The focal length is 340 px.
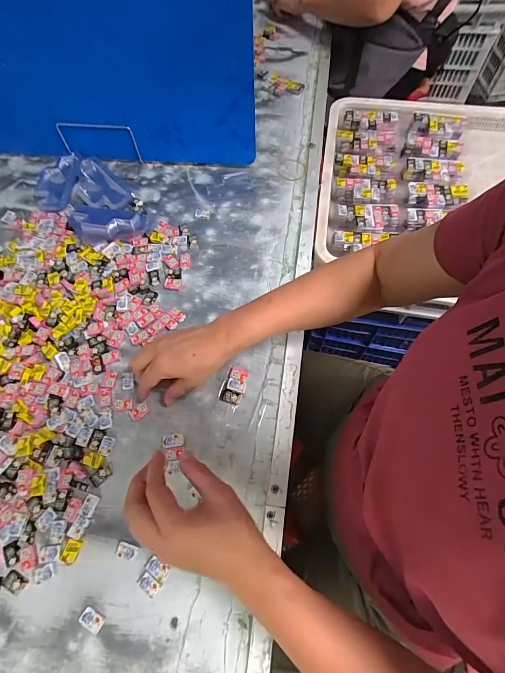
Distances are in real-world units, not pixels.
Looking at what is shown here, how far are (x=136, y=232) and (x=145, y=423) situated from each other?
0.33m

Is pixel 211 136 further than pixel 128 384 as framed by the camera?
Yes

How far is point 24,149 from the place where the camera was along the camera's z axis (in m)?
0.70

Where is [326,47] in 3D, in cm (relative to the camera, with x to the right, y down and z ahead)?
(18.2, -70.9, 84.4)

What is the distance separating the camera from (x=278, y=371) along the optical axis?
513mm

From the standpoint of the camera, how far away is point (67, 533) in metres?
0.43

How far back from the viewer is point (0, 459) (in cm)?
45.8

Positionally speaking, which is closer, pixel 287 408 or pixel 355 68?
pixel 287 408

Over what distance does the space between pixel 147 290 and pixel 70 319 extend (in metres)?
0.12

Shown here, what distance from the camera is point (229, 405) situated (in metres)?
0.49

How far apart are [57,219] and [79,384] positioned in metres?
0.34

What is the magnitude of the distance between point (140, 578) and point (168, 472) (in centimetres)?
12.2

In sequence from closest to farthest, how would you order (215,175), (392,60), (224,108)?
(224,108)
(215,175)
(392,60)

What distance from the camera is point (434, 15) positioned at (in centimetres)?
82.4

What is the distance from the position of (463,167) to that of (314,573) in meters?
0.83

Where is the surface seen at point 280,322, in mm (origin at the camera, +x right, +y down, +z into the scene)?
(35, -17, 429)

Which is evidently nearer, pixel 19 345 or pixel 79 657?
pixel 79 657

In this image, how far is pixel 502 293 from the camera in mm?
239

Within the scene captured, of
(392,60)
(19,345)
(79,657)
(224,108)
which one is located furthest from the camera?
(392,60)

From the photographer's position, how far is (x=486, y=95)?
176.1 cm

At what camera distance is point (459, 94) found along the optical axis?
151.9cm

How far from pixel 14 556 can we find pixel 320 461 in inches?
18.21

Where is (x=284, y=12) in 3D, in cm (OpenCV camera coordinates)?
(8.3, -83.7, 88.8)
